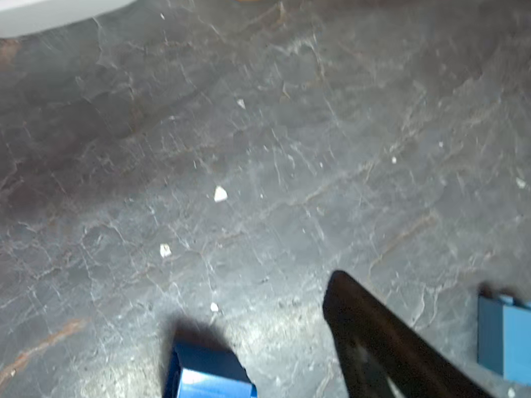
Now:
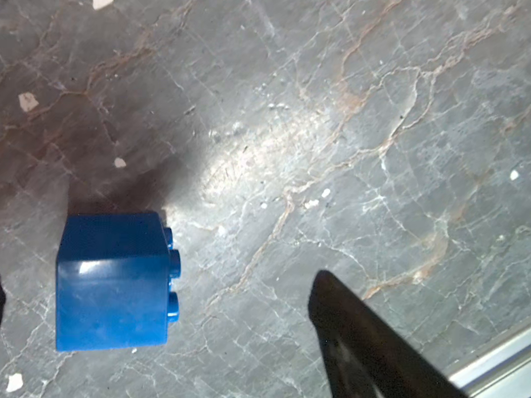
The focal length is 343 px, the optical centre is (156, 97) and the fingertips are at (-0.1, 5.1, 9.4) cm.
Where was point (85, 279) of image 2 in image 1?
[196, 387]
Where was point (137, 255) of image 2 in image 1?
[231, 379]
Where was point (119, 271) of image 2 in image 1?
[218, 388]
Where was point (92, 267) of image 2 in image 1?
[202, 379]
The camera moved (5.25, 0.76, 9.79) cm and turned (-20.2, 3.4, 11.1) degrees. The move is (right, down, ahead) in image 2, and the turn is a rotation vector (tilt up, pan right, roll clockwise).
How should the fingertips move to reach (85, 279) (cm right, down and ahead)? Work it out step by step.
Same point in image 1: (196, 387)
Lens distortion: small
Without the rotation = (196, 387) rotated by (20.2, -3.4, -11.1) degrees = (204, 213)
Parallax in x = 204 - 85 = 119 px
Pixels from centre = 204 - 156 = 48 px
Depth = (focal length × move right - pixels from centre × move ahead) / parallax = (343 × 5.25 - 48 × 9.79) / 119 = (1800.75 - 469.92) / 119 = 1330.83 / 119 = 11.2 cm
Right of the camera ≈ -2.3 cm
Down from the camera ≈ 5.6 cm
Offset = (right, down, depth) - fingertips = (-2.3, 5.6, 11.2) - (-0.1, 5.1, 9.4) = (-2.2, 0.5, 1.8) cm
Between the fingers? maybe
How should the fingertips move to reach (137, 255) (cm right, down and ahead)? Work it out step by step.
Same point in image 1: (231, 379)
Lens distortion: small
Without the rotation = (231, 379) rotated by (20.2, -3.4, -11.1) degrees = (231, 202)
Parallax in x = 231 - 137 = 94 px
Pixels from centre = 231 - 156 = 75 px
Depth = (focal length × move right - pixels from centre × move ahead) / parallax = (343 × 5.25 - 75 × 9.79) / 94 = (1800.75 - 734.25) / 94 = 1066.5 / 94 = 11.3 cm
Right of the camera ≈ -0.6 cm
Down from the camera ≈ 4.9 cm
Offset = (right, down, depth) - fingertips = (-0.6, 4.9, 11.3) - (-0.1, 5.1, 9.4) = (-0.5, -0.2, 1.9) cm
Between the fingers? no
